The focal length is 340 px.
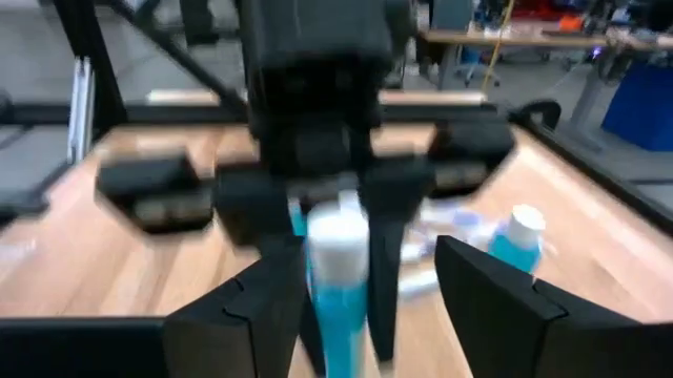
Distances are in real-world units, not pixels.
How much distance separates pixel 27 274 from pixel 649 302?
0.56 meters

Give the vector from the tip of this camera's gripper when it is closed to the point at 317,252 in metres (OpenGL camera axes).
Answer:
(-0.018, -0.002, -0.005)

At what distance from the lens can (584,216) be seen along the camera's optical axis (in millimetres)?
409

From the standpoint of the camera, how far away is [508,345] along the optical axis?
0.220ft

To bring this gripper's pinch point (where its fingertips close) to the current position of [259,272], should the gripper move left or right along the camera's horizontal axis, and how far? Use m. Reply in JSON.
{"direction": "left", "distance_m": 0.029}

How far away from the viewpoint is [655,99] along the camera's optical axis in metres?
2.53

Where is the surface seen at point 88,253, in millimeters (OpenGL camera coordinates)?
(-242, -62, -325)

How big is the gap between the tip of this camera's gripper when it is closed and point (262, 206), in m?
0.05

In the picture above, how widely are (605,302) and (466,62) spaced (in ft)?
12.14

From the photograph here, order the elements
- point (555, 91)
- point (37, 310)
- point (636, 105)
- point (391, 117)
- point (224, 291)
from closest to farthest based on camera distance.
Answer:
point (224, 291), point (37, 310), point (391, 117), point (636, 105), point (555, 91)

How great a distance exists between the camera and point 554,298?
64mm

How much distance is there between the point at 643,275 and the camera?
0.33 metres

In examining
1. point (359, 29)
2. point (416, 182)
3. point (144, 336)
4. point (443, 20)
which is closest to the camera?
point (144, 336)

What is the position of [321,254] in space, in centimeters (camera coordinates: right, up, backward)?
(-0.6, -2.2, -11.4)

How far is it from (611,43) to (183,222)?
288.9 cm

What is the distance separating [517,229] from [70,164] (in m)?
0.55

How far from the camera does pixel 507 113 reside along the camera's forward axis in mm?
648

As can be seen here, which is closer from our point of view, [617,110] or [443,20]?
[443,20]

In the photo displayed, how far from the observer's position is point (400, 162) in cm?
15.6

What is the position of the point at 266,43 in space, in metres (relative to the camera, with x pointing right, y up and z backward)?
(-0.023, 0.048, -0.110)

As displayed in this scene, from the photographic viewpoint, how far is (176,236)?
0.580ft

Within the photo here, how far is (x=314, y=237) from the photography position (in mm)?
114

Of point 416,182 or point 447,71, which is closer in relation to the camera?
point 416,182

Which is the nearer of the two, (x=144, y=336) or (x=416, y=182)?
(x=144, y=336)

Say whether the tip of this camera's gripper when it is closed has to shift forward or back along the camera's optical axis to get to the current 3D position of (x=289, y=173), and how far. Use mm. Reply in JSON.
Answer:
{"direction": "forward", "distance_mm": 41}

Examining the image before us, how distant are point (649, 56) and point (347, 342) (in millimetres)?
3512

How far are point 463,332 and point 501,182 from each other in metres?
0.43
